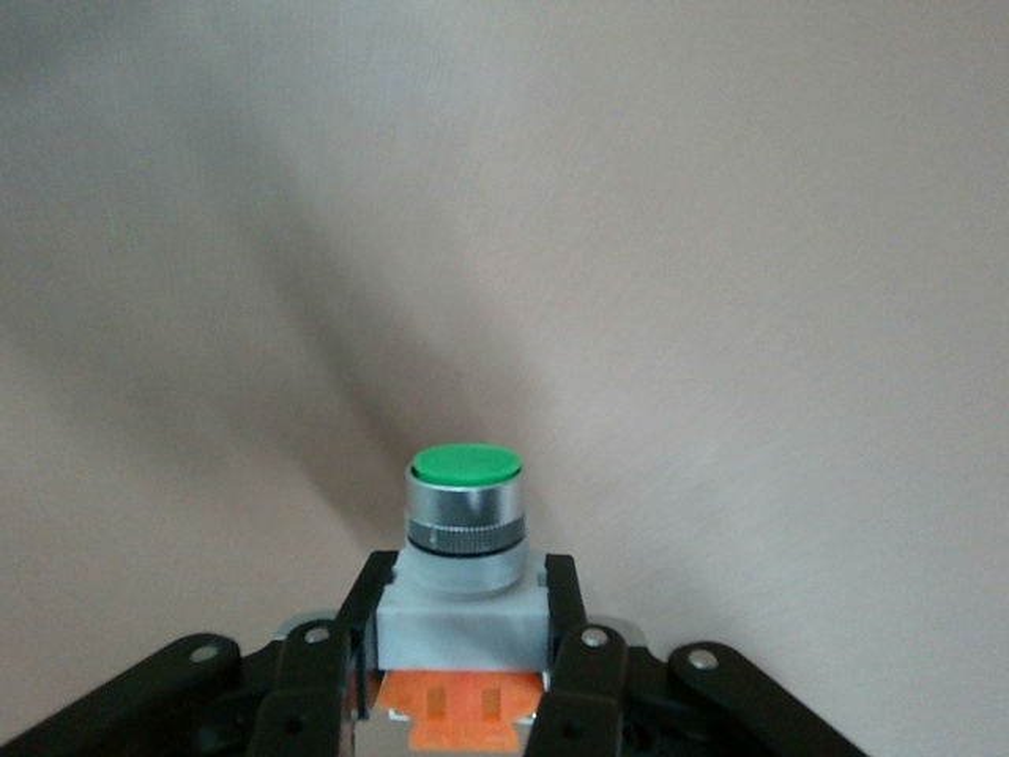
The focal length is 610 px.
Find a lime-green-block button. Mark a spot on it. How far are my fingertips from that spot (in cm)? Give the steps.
Where the fingertips would meet: pixel (471, 616), depth ≈ 16.4 cm
Lime-green-block button: pixel (450, 464), depth ≈ 13.5 cm
Forward = object depth - fingertip depth = 13.5 - 16.4 = -2.9 cm
Right of the fingertips ≈ -0.3 cm
Down from the fingertips ≈ -4.5 cm
Total distance = sqrt(forward^2 + right^2 + down^2) = sqrt((-2.9)^2 + (-0.3)^2 + (-4.5)^2) = 5.4 cm
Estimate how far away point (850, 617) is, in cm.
21.0
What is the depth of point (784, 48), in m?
0.179
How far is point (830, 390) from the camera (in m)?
0.196
